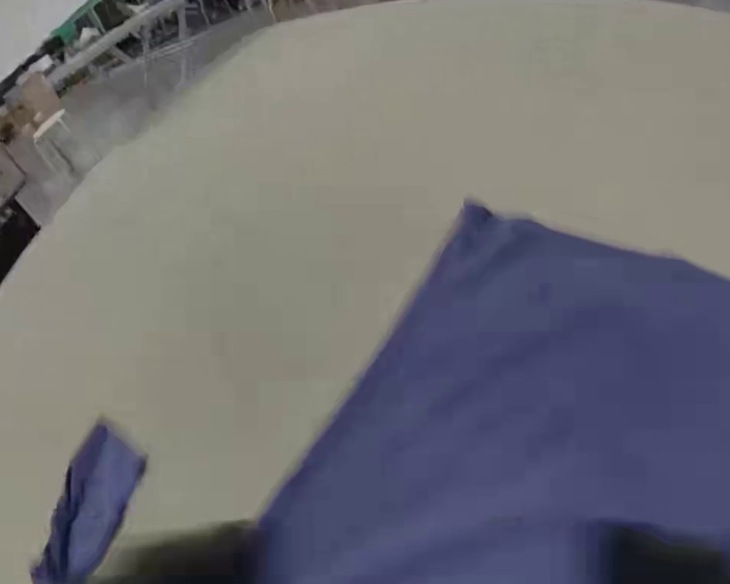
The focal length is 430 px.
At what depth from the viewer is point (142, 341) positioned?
448mm

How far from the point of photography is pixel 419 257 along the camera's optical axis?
15.19 inches

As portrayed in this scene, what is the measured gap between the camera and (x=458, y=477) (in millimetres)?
256

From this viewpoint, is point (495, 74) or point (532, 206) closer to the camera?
point (532, 206)

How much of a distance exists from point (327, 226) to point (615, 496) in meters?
0.36

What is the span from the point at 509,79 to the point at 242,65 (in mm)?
742

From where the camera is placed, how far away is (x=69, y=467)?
0.37 m

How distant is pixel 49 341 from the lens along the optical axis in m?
0.53

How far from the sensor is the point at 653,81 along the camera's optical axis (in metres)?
0.47

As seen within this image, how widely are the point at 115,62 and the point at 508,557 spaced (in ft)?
30.08

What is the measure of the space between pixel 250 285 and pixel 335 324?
0.395 ft

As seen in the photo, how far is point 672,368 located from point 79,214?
0.99 meters

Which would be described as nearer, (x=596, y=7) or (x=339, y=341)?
(x=339, y=341)

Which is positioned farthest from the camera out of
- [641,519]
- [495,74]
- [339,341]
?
[495,74]

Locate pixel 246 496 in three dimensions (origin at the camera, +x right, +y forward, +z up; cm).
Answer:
(-9.3, 29.6, -15.1)

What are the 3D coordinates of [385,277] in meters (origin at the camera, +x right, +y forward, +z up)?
(0.018, 0.383, 0.013)

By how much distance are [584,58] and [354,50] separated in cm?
45.9

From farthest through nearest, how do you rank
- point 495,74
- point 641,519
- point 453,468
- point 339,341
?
point 495,74 → point 339,341 → point 453,468 → point 641,519

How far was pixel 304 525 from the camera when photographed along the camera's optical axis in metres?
0.27

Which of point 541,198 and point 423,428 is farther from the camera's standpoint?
point 541,198

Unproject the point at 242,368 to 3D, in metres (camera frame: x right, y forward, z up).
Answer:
(-0.110, 0.374, -0.066)

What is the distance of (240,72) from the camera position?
0.97 meters

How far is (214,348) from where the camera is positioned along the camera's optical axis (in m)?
0.40
